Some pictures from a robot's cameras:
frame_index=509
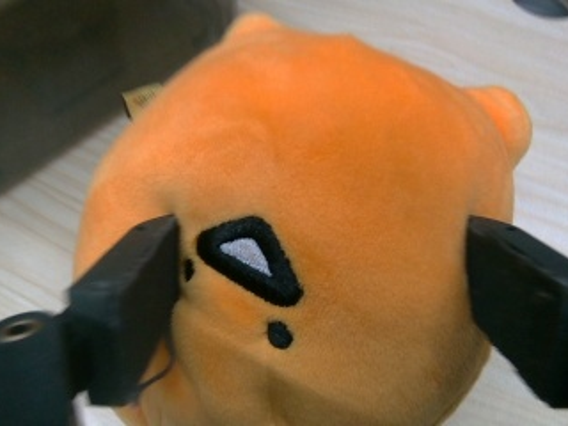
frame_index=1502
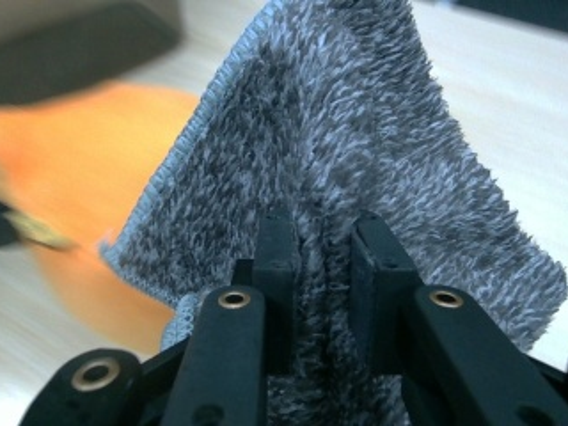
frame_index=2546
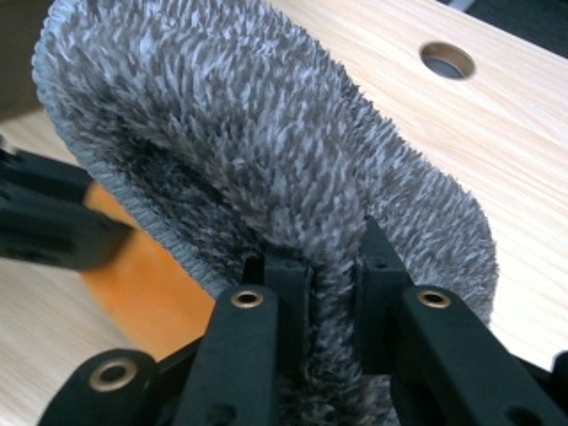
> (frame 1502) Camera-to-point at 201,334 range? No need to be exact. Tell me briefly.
About 62 millimetres.
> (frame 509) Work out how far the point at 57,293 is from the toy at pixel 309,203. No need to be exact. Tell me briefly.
About 146 millimetres, straight-line.
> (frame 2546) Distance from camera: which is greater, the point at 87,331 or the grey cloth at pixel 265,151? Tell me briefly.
That would be the point at 87,331.
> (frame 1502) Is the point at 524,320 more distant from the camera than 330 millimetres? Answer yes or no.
no
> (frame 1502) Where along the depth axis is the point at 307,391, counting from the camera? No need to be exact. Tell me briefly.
Depth: 92 millimetres.
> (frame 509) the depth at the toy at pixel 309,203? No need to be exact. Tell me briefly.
80 millimetres or so.
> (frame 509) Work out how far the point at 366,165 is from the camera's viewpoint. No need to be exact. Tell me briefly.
Somewhere near 81 millimetres.
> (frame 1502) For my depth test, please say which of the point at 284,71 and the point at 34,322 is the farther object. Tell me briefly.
It would be the point at 34,322.
